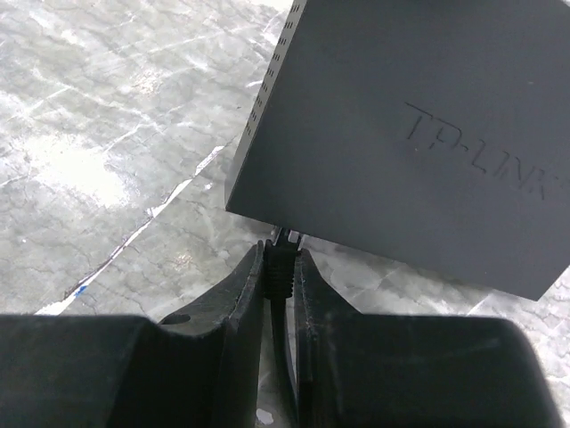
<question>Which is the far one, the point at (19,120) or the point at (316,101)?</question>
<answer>the point at (19,120)</answer>
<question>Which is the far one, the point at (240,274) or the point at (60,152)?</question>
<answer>the point at (60,152)</answer>
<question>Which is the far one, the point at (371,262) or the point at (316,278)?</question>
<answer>the point at (371,262)</answer>
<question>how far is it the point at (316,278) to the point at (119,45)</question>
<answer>14.6cm</answer>
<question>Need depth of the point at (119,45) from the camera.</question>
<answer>16.6cm</answer>
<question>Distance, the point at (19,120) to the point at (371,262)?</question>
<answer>16.5cm</answer>
